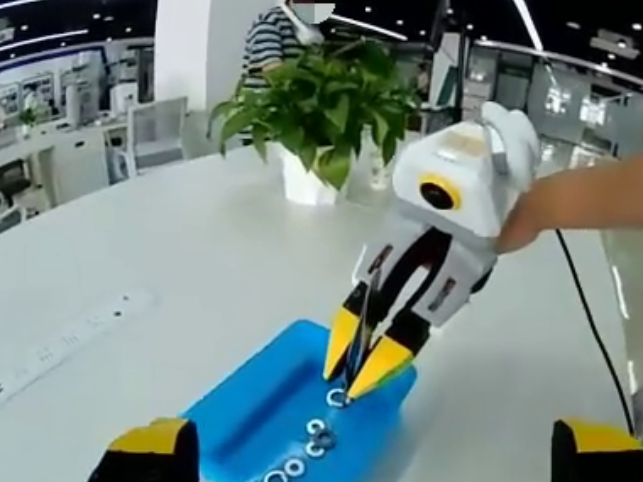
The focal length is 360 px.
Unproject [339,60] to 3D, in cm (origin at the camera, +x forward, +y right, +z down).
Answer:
(62.3, 2.4, -34.8)

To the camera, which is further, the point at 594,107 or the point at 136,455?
the point at 594,107

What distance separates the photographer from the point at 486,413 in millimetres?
275

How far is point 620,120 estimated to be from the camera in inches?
154.27

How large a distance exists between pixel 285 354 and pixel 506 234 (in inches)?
8.42

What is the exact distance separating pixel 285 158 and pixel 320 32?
3.253ft

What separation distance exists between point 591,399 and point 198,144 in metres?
2.810

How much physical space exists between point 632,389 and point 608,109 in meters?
6.018

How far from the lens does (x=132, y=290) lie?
1.466 ft

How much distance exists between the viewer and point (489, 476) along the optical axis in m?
0.216

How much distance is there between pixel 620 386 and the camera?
10.75 inches

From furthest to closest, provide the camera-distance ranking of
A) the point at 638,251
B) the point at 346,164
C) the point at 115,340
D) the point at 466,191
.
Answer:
the point at 638,251 → the point at 346,164 → the point at 115,340 → the point at 466,191

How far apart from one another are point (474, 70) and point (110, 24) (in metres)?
5.780

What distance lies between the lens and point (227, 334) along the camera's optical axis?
380 mm

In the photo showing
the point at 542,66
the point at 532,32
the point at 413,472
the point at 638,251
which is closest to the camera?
the point at 413,472

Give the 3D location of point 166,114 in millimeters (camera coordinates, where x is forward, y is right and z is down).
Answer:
(2242, -1109, -893)

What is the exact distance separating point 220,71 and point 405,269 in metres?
3.136

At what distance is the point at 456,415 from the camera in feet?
0.910

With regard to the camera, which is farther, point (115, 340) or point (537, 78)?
point (537, 78)

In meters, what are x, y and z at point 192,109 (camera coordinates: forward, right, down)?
(2.951, -1.201, -1.197)

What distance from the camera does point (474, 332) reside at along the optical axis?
383 millimetres

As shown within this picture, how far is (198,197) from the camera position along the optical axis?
2.561 feet
